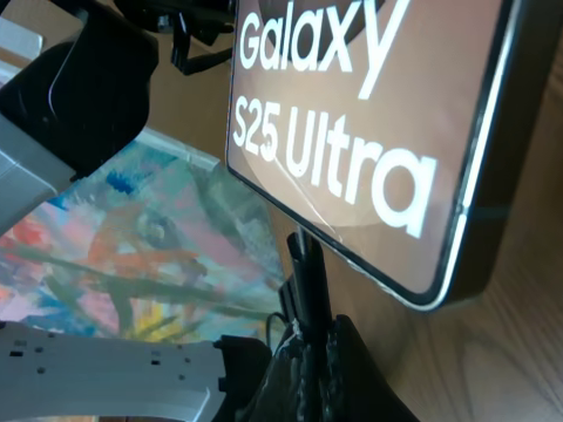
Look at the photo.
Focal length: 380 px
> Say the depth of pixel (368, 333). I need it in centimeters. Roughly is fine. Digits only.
46
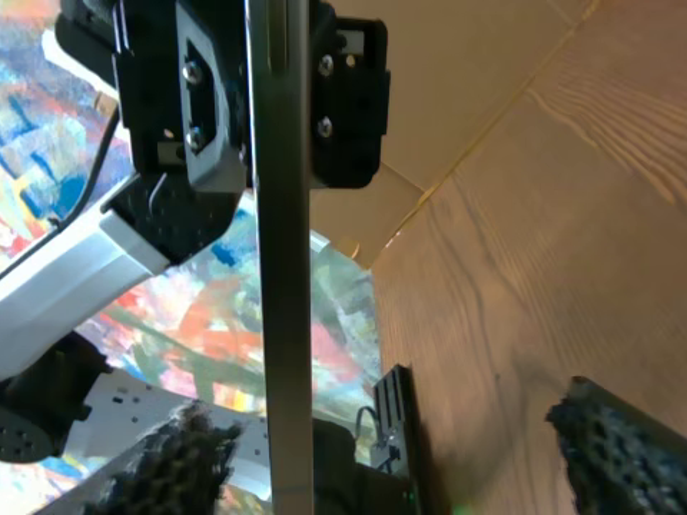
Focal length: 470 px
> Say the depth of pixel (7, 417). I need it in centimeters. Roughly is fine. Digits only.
35
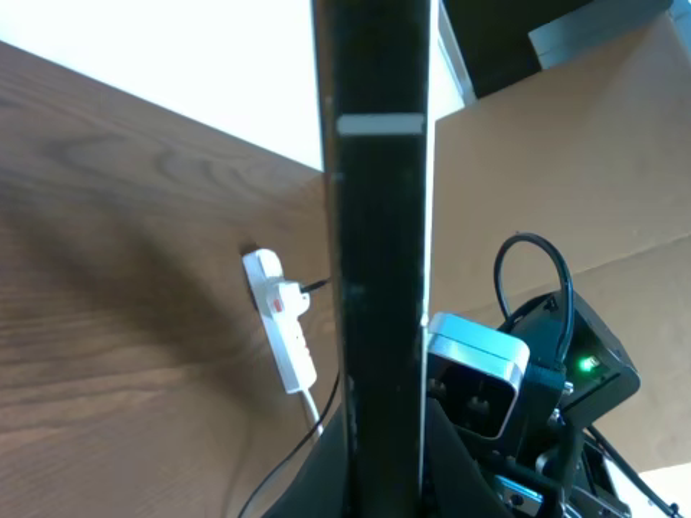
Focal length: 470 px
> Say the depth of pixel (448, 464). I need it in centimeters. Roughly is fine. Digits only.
7
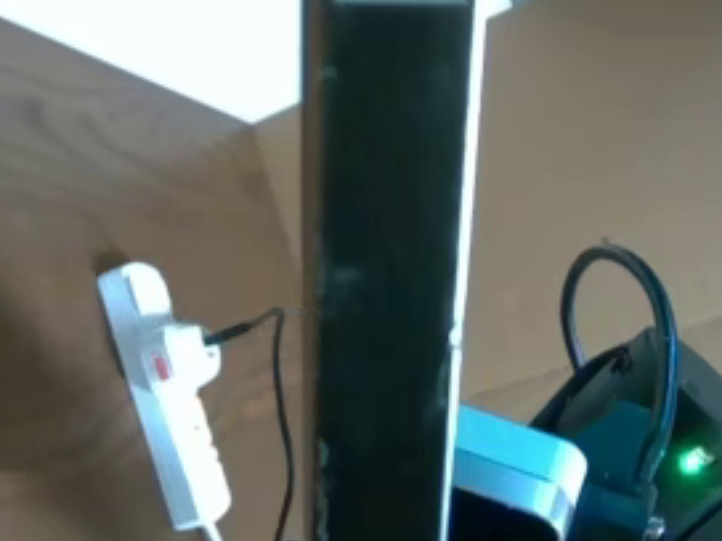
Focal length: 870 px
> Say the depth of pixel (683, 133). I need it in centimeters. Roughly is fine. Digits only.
93
